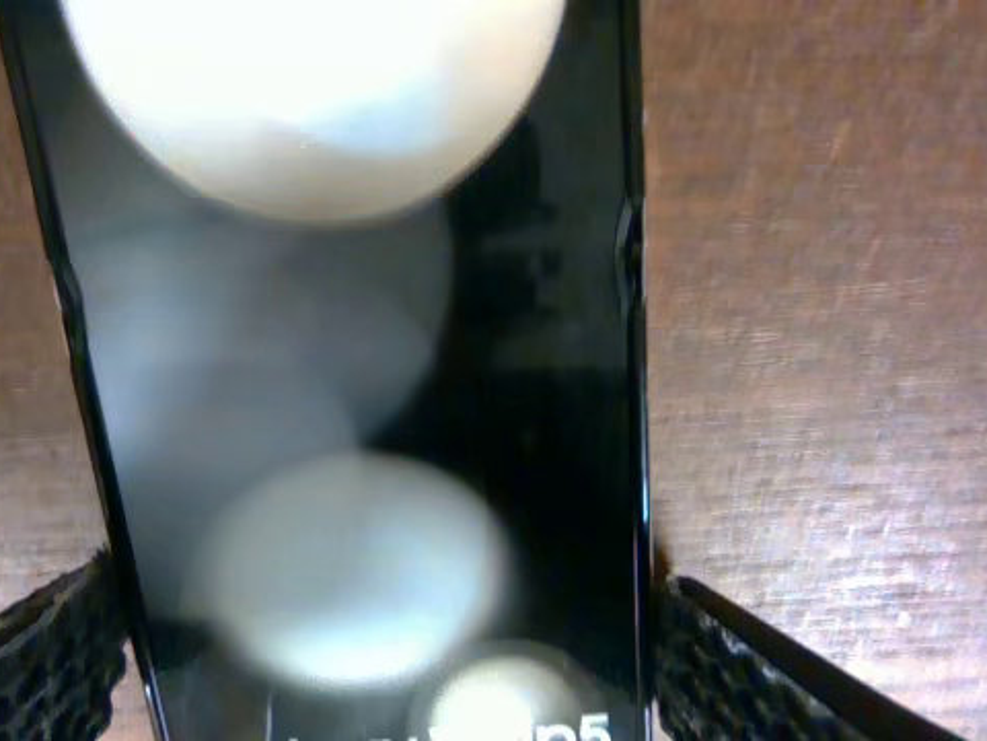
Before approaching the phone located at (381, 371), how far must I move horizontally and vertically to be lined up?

left by 1 mm and up by 34 mm

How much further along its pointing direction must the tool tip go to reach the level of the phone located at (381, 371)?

6 mm

